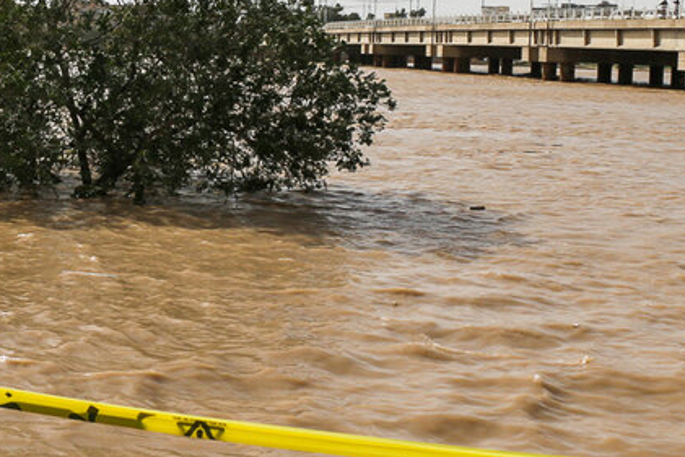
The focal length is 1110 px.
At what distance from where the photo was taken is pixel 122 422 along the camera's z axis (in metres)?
4.84

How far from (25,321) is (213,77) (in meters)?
8.30

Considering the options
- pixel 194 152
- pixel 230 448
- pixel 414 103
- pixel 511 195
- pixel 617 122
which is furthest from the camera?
pixel 414 103

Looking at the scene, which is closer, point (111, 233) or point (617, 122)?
point (111, 233)

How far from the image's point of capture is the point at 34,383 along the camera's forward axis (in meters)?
7.75

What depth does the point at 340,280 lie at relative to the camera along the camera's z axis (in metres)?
12.1

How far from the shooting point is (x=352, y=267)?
507 inches

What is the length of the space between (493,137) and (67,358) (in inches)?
1024

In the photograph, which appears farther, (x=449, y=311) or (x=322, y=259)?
(x=322, y=259)

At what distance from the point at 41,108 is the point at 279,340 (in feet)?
27.9

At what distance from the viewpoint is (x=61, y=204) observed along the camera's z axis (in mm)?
16463

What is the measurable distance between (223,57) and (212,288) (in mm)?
6567

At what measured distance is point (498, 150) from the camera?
29.1 meters

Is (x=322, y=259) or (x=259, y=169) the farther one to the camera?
(x=259, y=169)

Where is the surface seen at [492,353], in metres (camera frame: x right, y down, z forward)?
(1.17, 0.99, 9.45)

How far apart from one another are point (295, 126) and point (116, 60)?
10.6 feet

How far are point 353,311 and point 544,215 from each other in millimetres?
7572

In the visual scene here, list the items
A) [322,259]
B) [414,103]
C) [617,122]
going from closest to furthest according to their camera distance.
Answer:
[322,259] < [617,122] < [414,103]

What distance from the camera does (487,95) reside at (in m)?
62.4

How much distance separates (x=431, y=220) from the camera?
1672cm

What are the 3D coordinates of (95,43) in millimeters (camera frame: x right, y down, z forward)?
(-3678, -2758, 16188)

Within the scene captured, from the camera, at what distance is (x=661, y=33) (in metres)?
67.9

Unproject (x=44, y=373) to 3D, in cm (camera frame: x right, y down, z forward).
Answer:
(-216, 106, 802)
